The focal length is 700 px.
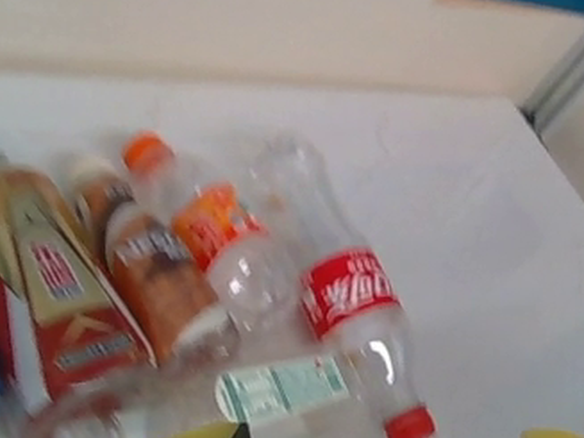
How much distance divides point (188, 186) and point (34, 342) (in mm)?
152

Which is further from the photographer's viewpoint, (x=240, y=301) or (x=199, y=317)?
(x=240, y=301)

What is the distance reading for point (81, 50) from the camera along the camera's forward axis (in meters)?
0.550

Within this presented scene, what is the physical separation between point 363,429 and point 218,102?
0.975ft

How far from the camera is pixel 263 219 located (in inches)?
20.55

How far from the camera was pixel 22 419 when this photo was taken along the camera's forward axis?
34.4 centimetres

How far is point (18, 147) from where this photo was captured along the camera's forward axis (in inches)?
19.40

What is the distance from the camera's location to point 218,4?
1.835 ft

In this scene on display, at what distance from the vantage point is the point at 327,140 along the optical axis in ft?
2.076

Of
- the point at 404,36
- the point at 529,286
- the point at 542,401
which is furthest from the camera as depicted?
the point at 404,36

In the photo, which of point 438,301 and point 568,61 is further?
point 568,61

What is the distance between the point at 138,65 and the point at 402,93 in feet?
0.932

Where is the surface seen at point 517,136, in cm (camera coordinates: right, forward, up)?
(25.6, 77.6, 9.4)

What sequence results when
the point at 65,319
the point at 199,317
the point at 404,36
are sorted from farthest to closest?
the point at 404,36 → the point at 199,317 → the point at 65,319

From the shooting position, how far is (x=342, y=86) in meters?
0.696

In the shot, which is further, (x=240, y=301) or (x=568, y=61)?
(x=568, y=61)

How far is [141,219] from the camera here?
43.3 cm

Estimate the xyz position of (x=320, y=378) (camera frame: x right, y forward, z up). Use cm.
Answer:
(1.7, 40.0, -9.0)

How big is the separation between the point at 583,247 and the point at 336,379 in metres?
0.401

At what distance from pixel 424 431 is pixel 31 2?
0.388 metres

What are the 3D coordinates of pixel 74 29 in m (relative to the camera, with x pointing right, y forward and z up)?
(-0.158, 0.531, 0.139)

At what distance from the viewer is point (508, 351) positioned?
55.5cm

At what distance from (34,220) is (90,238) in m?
0.045
